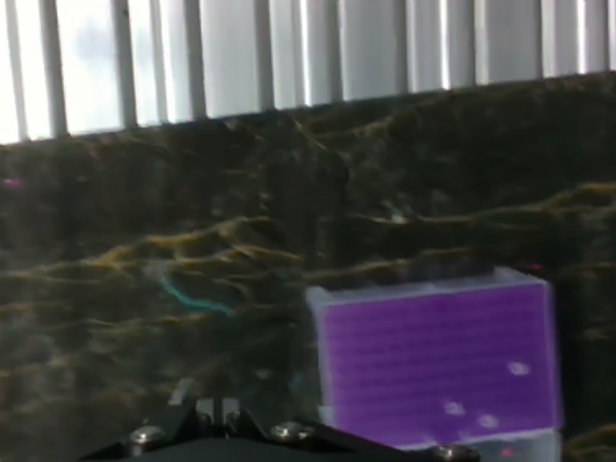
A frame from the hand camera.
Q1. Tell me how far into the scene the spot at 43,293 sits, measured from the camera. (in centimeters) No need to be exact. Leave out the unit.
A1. 41

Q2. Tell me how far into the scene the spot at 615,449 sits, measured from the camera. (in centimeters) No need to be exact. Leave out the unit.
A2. 48

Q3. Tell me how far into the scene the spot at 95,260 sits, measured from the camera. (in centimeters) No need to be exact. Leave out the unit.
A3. 42

